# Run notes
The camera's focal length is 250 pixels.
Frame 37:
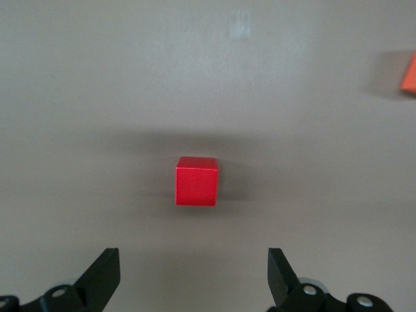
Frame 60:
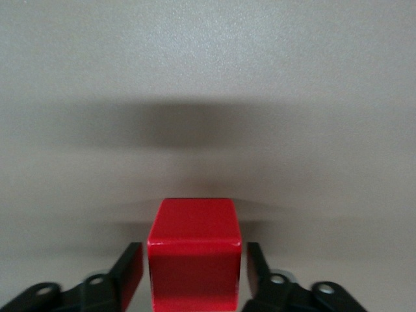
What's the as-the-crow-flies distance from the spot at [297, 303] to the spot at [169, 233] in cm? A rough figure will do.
Roughly 7 centimeters.
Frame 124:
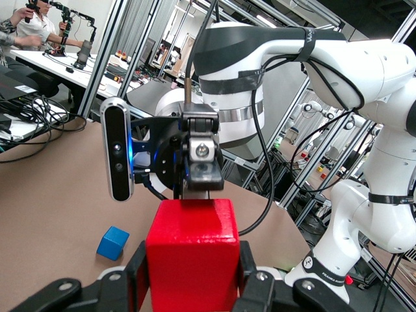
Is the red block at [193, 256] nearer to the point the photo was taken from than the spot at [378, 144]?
Yes.
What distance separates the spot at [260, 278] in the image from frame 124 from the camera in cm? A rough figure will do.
Roughly 11 centimeters.
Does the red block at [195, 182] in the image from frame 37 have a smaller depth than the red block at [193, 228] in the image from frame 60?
No.
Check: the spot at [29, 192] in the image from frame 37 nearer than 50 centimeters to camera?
Yes.
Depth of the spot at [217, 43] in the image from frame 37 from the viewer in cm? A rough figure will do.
Roughly 30 centimeters.
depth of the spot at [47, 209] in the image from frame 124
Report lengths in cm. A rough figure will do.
Roughly 63 centimeters.
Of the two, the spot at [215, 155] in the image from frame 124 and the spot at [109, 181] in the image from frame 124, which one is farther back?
The spot at [109, 181] in the image from frame 124.
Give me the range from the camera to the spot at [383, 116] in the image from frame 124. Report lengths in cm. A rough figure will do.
Roughly 51 centimeters.
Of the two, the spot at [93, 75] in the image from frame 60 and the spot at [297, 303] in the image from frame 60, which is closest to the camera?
The spot at [297, 303] in the image from frame 60.
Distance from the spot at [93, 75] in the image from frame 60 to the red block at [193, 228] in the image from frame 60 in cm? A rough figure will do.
Roughly 10 centimeters.
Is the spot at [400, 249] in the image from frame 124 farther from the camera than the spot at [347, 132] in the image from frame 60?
Yes.
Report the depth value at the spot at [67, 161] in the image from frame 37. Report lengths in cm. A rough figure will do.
Roughly 33 centimeters.
